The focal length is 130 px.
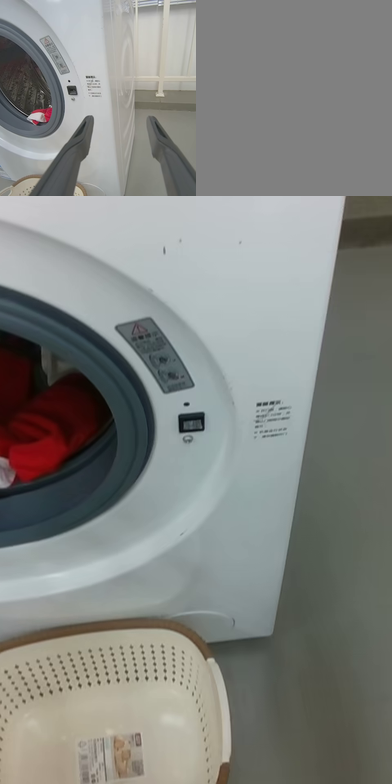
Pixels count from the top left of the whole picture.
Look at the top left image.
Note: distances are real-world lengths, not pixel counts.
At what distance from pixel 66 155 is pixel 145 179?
63.7cm

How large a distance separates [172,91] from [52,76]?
123.5 centimetres

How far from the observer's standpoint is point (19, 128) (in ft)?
1.56

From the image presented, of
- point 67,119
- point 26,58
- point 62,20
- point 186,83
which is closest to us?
point 62,20

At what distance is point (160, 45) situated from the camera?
1.13 metres

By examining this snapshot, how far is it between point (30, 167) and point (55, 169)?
559mm

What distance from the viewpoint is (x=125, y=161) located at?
0.50m

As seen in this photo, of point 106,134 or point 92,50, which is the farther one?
point 106,134

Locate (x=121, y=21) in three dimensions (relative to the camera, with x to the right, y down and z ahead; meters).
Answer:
(0.058, -0.188, 0.334)

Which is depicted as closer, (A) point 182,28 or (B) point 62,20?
(B) point 62,20

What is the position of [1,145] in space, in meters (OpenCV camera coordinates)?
(-0.355, 0.175, 0.514)

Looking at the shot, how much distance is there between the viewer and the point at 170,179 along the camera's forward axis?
5.7 centimetres

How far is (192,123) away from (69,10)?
3.330 ft

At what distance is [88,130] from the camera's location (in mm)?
94

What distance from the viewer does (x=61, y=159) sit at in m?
0.07

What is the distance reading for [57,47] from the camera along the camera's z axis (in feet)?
0.98

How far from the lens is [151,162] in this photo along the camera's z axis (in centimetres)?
63.5

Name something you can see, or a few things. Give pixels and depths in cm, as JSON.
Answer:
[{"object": "pale railing", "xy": [165, 46], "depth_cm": 102.1}]
